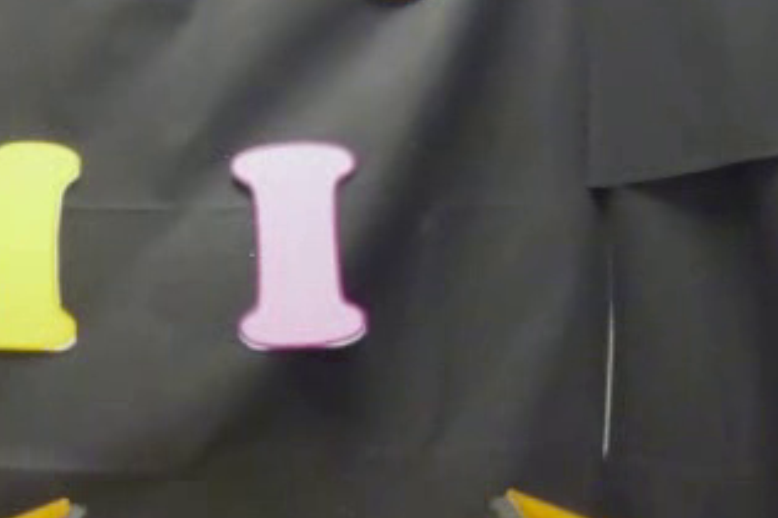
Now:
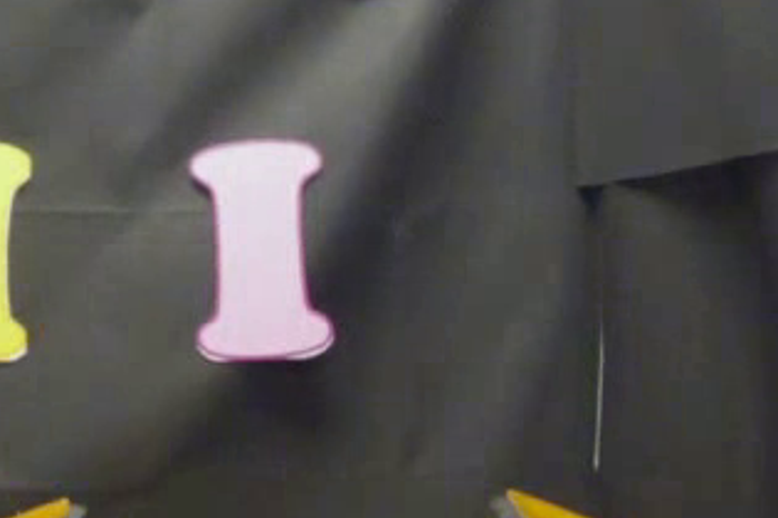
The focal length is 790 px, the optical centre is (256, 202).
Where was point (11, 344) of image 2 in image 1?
[61, 334]
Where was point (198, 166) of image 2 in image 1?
[239, 166]
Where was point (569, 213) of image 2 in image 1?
[581, 213]
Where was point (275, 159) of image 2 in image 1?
[311, 160]
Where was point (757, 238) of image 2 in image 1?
[755, 237]
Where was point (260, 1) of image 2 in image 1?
[295, 11]
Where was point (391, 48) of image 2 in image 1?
[418, 57]
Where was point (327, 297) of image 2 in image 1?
[359, 290]
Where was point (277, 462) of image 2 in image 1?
[311, 445]
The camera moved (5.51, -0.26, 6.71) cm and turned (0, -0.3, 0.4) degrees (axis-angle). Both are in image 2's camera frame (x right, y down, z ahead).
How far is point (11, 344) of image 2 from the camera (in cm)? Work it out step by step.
Same point in image 1: (61, 334)
Lens distortion: too large to triangulate
Depth by eye ≈ 93.6 cm
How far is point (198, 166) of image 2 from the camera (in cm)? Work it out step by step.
Same point in image 1: (239, 166)
Lens distortion: small
Without the rotation = (239, 166) rotated by (0, 0.3, -0.4) degrees = (243, 166)
Disparity in x = 243 − 198 = 45 px
Pixels from centre = 243 − 256 = -13 px
Depth = (focal length × move right − pixels from centre × move ahead) / disparity = (790 × 5.51 − (-13) × 6.71) / 45 = (4352.9 − (-87.23)) / 45 = 4440.13 / 45 = 98.7 cm
